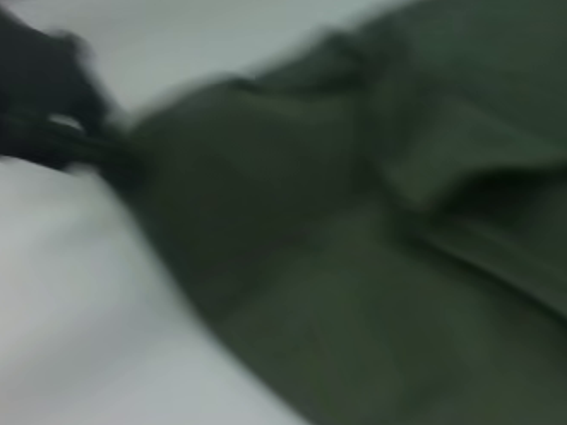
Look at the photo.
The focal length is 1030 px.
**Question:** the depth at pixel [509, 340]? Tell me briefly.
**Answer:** Approximately 15.6 in.

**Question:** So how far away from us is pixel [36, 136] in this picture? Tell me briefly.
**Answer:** Close to 18.9 in.

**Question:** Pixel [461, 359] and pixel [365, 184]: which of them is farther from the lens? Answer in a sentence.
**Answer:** Pixel [365, 184] is further.

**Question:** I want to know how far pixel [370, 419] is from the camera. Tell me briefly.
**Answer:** 15.1 in, roughly.

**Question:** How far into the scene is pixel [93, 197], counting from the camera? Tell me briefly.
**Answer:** Somewhere near 22.2 in.

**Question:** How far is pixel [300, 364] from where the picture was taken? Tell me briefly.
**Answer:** About 16.4 in.

